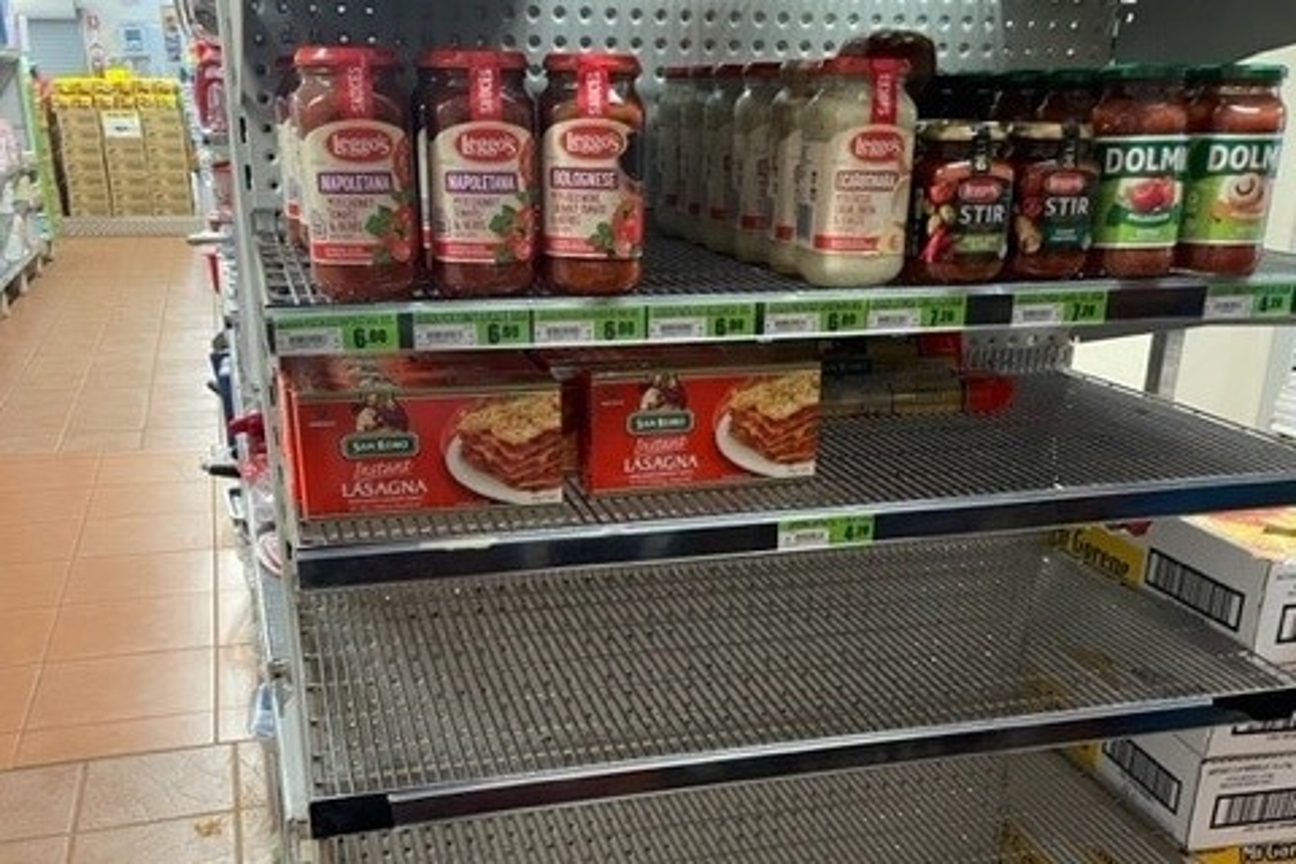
How far is the lasagna box located at column 419, row 436 from where the picture was taken? Reply in plain English. From where the picture was taken, the lasagna box located at column 419, row 436 is about 1.30 meters away.
Range to the point at column 1081, row 217? Reply in plain English. The point at column 1081, row 217 is at a depth of 1.31 meters.
Depth of the leggo's sauce jar located at column 357, row 174 from the viewer? Reply in plain English. In this image, the depth of the leggo's sauce jar located at column 357, row 174 is roughly 1.17 meters.
Find which of the jar lid located at column 471, row 60 and the point at column 824, row 4 lies farther from the camera. Reply in plain English. Of the jar lid located at column 471, row 60 and the point at column 824, row 4, the camera is farther from the point at column 824, row 4.
Distance of the point at column 773, row 409 from the lens? Reply in plain English. The camera sees the point at column 773, row 409 at a depth of 1.40 meters.
Give me the range from the camera to the point at column 892, row 390. Reply in plain English. Looking through the camera, the point at column 892, row 390 is about 1.64 meters away.
how far between the leggo's sauce jar located at column 357, row 174 and the jar lid located at column 471, row 60
Reply in plain English. distance from the leggo's sauce jar located at column 357, row 174 to the jar lid located at column 471, row 60 is roughly 0.10 meters
